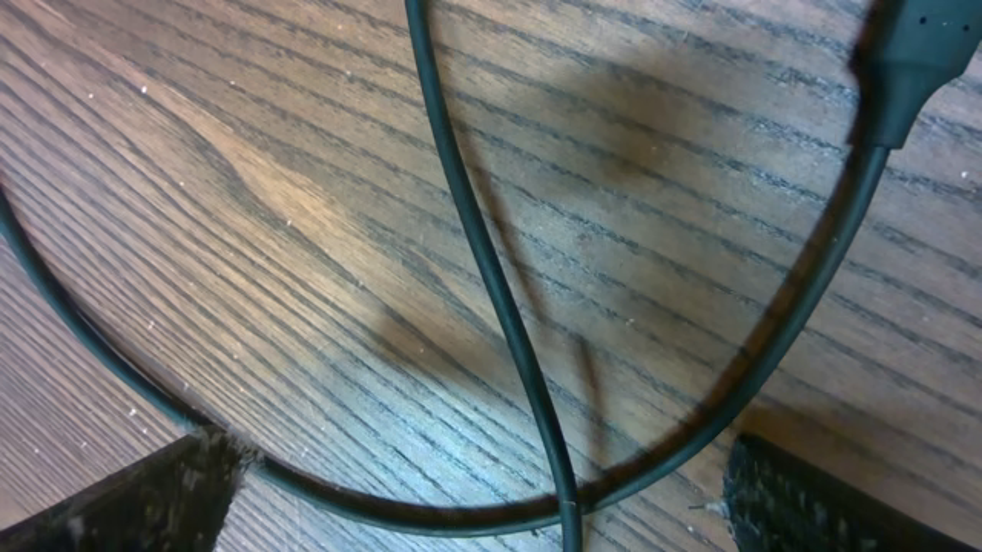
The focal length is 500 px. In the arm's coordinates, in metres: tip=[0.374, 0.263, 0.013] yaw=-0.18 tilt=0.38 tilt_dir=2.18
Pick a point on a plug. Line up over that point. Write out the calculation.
Plug: pixel (925, 43)
Where the gripper would land: (509, 414)
Error right in the picture ≈ 0.065 m
Error up in the picture ≈ 0.072 m
Picture right, in the arm's axes = (cos(yaw), sin(yaw)) = (cos(-0.18), sin(-0.18)) = (0.984, -0.179)
Picture up, in the arm's axes = (-sin(yaw), cos(yaw)) = (0.179, 0.984)
Move = error right × picture right + error up × picture up = 0.065 × (0.984, -0.179) + 0.072 × (0.179, 0.984) = (0.077, 0.059) m
Goal = tip + move = (0.374, 0.263) + (0.077, 0.059) = (0.451, 0.322) m
Distance to move = √(0.077² + 0.059²) = 0.097 m
Lined up already (within 0.02 m)? 0.097 ≥ 0.02, so no
